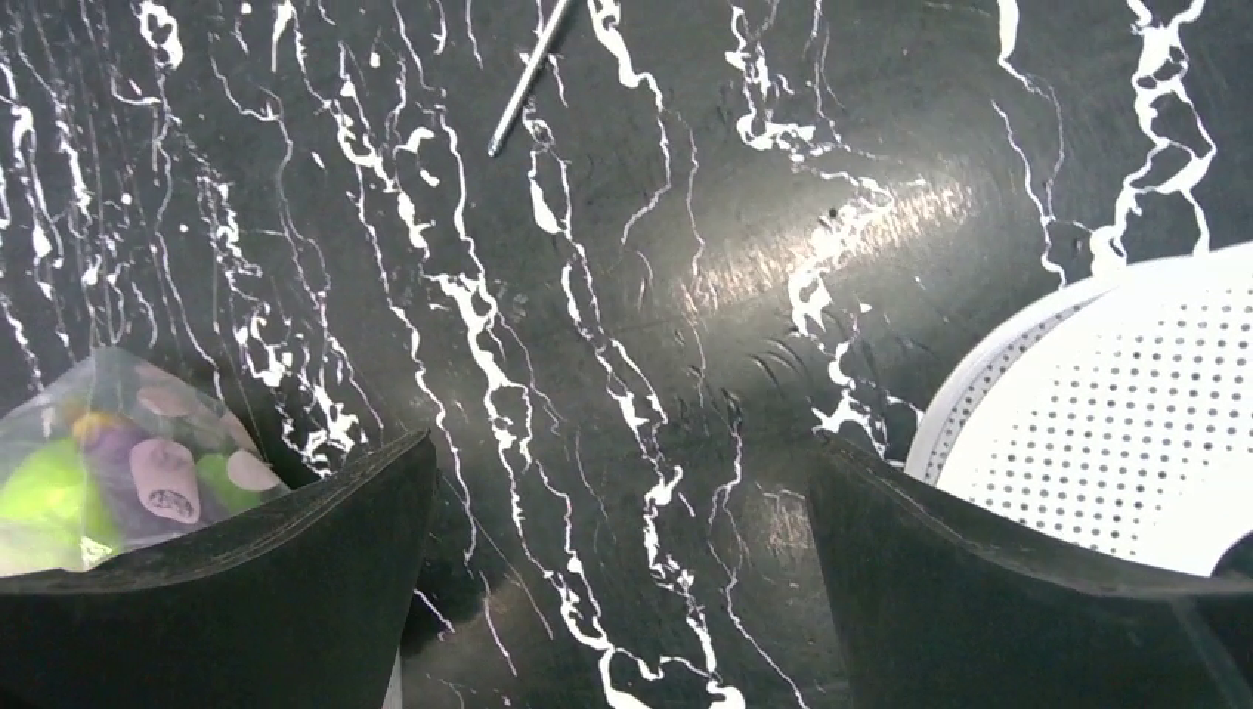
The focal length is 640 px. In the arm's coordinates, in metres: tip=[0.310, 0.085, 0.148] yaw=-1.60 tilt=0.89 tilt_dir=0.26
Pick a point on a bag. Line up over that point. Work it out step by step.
Bag: at (118, 473)
Spot straight below the gripper: (723, 394)
Gap right in the picture: about -0.262 m
Gap up in the picture: about -0.036 m
Picture right, in the arm's axes = (cos(yaw), sin(yaw)) = (cos(-1.60), sin(-1.60)) = (-0.029, -1.000)
Picture up, in the arm's axes = (-sin(yaw), cos(yaw)) = (1.000, -0.029)
Move = gap right * picture right + gap up * picture up = -0.262 * (-0.029, -1.000) + (-0.036) * (1.000, -0.029) = (-0.028, 0.263) m
Goal = tip + move = (0.310, 0.085) + (-0.028, 0.263) = (0.282, 0.348) m
Distance to move = sqrt((-0.028)^2 + 0.263^2) = 0.264 m
Already lined up (within 0.02 m)? 0.264 >= 0.02, so no
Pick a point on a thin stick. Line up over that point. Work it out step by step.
Thin stick: at (526, 80)
Spot straight below the gripper: (723, 394)
Gap right in the picture: about -0.089 m
Gap up in the picture: about 0.142 m
Picture right, in the arm's axes = (cos(yaw), sin(yaw)) = (cos(-1.60), sin(-1.60)) = (-0.029, -1.000)
Picture up, in the arm's axes = (-sin(yaw), cos(yaw)) = (1.000, -0.029)
Move = gap right * picture right + gap up * picture up = -0.089 * (-0.029, -1.000) + 0.142 * (1.000, -0.029) = (0.145, 0.085) m
Goal = tip + move = (0.310, 0.085) + (0.145, 0.085) = (0.455, 0.170) m
Distance to move = sqrt(0.145^2 + 0.085^2) = 0.168 m
Already lined up (within 0.02 m)? 0.168 >= 0.02, so no
